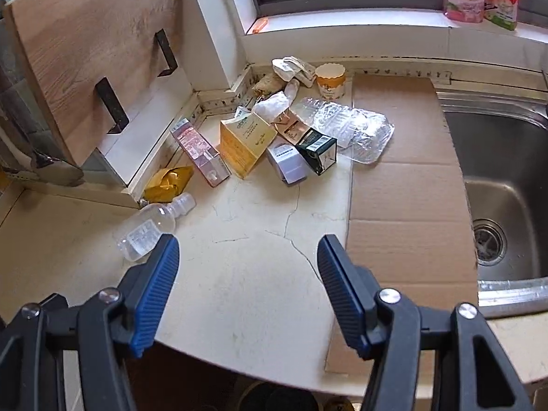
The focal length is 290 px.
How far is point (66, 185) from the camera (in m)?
0.472
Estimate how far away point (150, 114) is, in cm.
47.0
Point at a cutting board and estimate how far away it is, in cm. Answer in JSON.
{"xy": [97, 40], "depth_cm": 27.5}
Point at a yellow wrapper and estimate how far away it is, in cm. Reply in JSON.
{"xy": [167, 185], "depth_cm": 42.2}
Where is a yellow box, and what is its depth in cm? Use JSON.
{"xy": [246, 143], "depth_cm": 43.0}
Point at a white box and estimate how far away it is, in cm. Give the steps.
Location: (285, 164)
Opposite edges: (275, 168), (299, 153)
Apparent size = sqrt((299 - 275)^2 + (168 - 153)^2) = 28 px
Real size: about 3.9 cm
Depth = focal length * real size / apparent size = 290 * 3.9 / 28 = 40.4 cm
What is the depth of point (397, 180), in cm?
33.3
